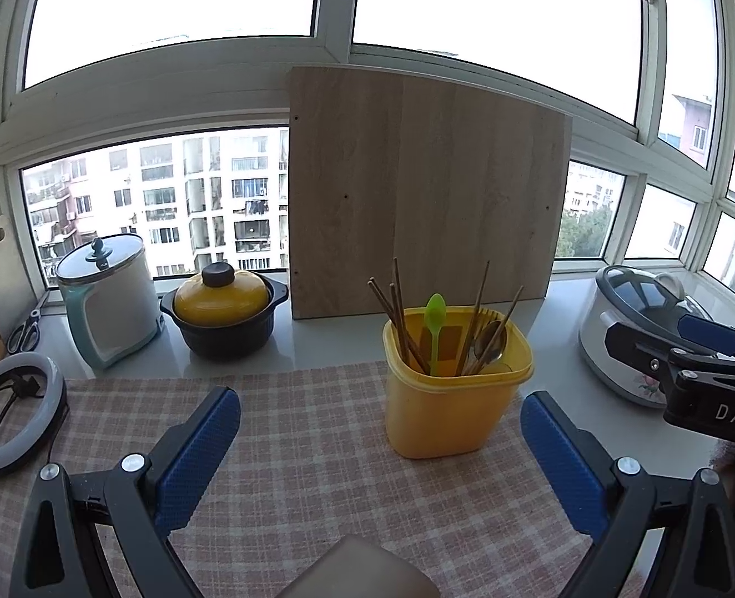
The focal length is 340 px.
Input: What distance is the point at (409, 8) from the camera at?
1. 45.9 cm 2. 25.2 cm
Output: 1
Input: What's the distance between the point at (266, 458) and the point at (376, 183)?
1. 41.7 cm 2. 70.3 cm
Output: 1
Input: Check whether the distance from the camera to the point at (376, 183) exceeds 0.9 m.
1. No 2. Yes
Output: 1
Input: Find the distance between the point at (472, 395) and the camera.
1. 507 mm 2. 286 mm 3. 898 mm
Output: 2
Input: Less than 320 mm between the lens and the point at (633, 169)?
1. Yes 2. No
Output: 2
